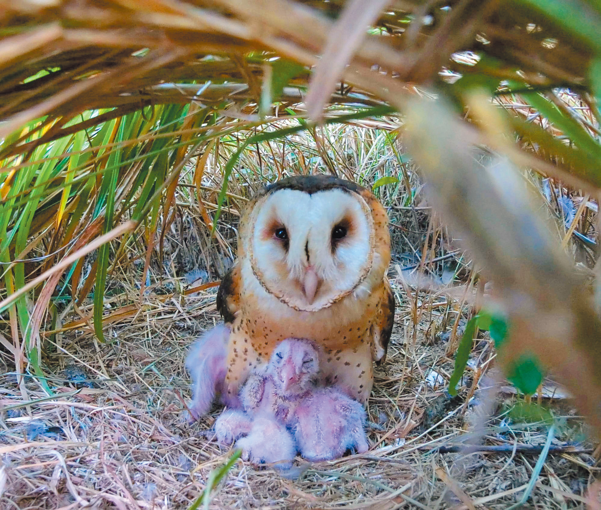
Out of the small green leaf located at (463, 355) and point (94, 23), which is closer in? Return JSON. -> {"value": "point (94, 23)"}
From the camera's point of view, which is nearer: point (496, 218) or point (232, 377)? Return JSON. -> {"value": "point (496, 218)"}
How far are the small green leaf located at (463, 355) and point (232, 377) from each other (inches)? Return JSON. -> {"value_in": 13.8}
